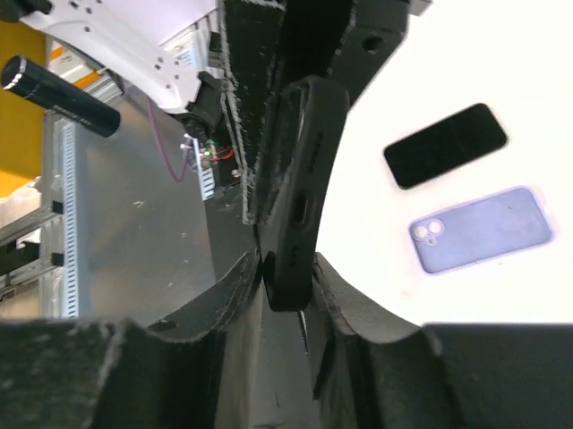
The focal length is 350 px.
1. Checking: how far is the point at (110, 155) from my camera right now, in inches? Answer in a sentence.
Looking through the camera, the point at (110, 155) is about 29.3 in away.
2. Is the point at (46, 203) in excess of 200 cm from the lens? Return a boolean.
False
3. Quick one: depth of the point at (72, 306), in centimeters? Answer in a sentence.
The depth of the point at (72, 306) is 68.7 cm.
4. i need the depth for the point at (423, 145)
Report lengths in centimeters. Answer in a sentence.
Measured from the camera, the point at (423, 145) is 47.1 cm away.
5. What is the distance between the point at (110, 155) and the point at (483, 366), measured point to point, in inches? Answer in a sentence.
The point at (110, 155) and the point at (483, 366) sit about 32.7 in from each other.
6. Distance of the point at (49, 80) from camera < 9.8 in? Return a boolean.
False
